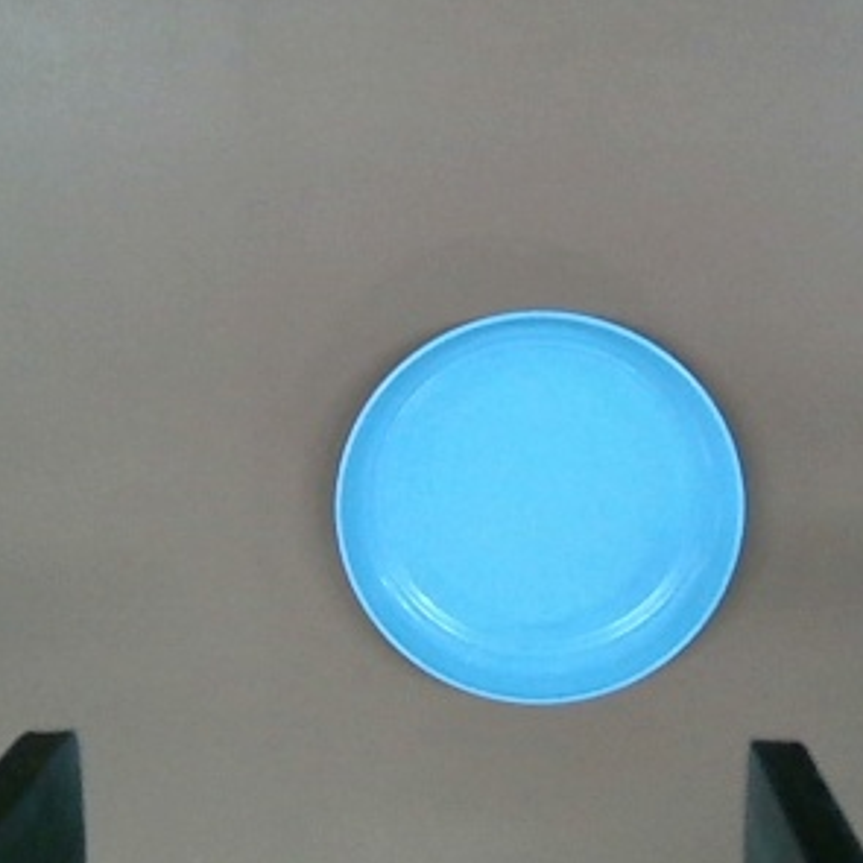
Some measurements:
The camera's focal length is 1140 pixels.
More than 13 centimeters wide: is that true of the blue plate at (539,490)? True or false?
true

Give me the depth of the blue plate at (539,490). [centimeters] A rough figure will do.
57 centimeters

